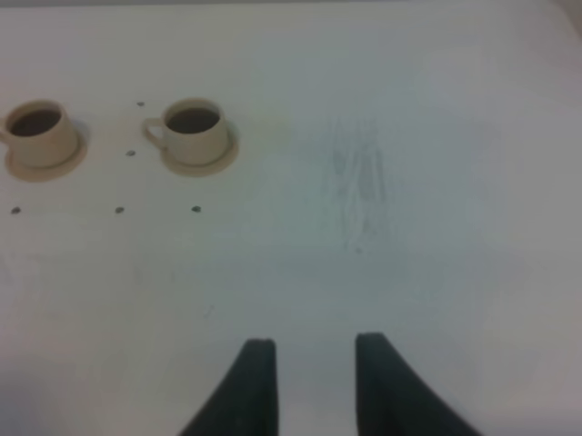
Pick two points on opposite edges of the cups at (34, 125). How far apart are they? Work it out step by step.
True span ≈ 6.3 cm
Opposite edges: (22, 105), (57, 164)
Apparent span = √((57 - 22)² + (164 - 105)²) = 69 px
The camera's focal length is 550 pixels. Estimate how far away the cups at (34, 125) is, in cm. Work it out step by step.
Depth = focal length × true span / apparent span = 550 × 6.3 / 69 = 50.2 cm
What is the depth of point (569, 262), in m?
0.42
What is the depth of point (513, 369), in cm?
36.4
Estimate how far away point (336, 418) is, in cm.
35.1
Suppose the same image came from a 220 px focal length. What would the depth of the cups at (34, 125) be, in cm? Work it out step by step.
Depth = focal length × true span / apparent span = 220 × 6.3 / 69 = 20.1 cm
